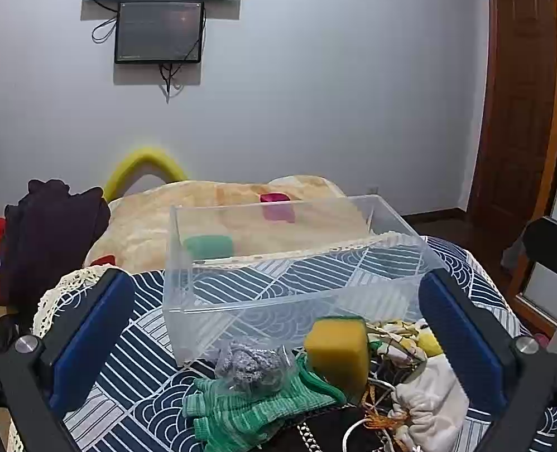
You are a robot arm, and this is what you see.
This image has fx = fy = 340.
> Is the point at (353,12) more in the foreground than the point at (120,344)? (Y/N)
N
> What's the as-the-crow-flies distance from the point at (353,12) to the point at (203,86)? I need it in feet. Reply in plain English.
I'd say 2.9 feet.
> Give me the range from the camera to the point at (149,432). I need it in feet. Reply in plain English.
Depth: 0.7 feet.
> What's the camera depth reading for the point at (260,179)? I need it in feet. Reply in plain English.
It's roughly 5.8 feet from the lens.
